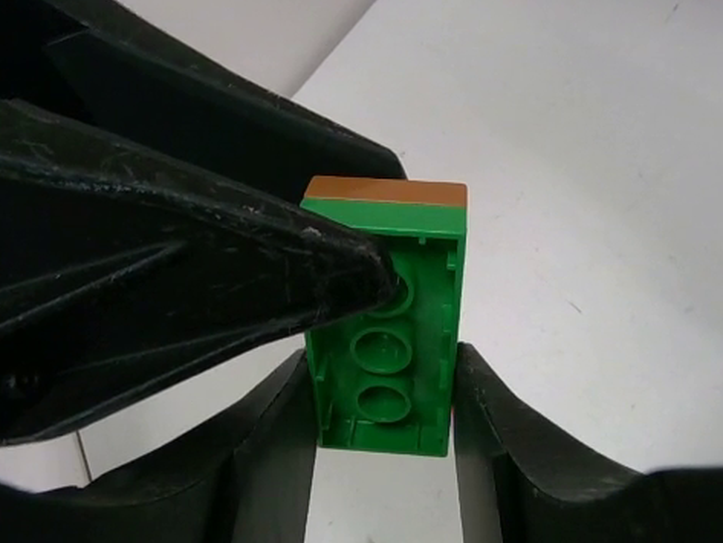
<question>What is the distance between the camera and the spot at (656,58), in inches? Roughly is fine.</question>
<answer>Its depth is about 16 inches.</answer>
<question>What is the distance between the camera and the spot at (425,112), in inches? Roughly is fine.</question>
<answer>Its depth is about 21 inches.</answer>
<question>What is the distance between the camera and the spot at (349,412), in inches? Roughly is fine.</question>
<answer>Its depth is about 6 inches.</answer>
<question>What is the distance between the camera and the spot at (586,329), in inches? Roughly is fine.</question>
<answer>Its depth is about 15 inches.</answer>
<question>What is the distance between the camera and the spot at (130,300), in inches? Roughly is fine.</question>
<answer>Its depth is about 4 inches.</answer>
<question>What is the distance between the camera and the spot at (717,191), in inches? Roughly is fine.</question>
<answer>Its depth is about 14 inches.</answer>
